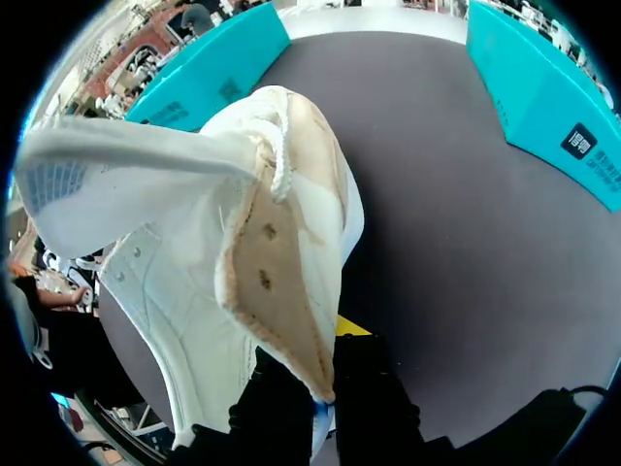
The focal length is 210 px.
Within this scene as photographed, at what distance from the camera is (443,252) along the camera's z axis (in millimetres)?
159

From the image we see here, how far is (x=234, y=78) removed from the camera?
0.786 ft

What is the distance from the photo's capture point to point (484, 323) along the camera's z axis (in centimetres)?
13.2

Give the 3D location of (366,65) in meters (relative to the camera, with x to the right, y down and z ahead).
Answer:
(0.067, -0.280, 0.237)

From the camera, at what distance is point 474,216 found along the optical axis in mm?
157

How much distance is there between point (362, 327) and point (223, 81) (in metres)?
0.387

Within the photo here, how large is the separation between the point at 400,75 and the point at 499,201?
8.88 inches

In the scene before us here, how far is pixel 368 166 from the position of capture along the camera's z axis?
7.71 inches

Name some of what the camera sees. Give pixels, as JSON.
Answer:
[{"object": "shoe", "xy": [233, 262]}]

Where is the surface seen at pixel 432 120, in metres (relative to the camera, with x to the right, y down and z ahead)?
(0.128, -0.140, 0.189)

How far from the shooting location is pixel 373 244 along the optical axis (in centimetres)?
17.8

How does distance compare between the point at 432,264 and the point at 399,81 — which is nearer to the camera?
the point at 432,264

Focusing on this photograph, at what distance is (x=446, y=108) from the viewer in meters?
0.187

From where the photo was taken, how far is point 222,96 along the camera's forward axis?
23.7cm

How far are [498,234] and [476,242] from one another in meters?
0.029

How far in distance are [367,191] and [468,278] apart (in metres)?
0.126

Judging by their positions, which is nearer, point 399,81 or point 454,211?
point 454,211
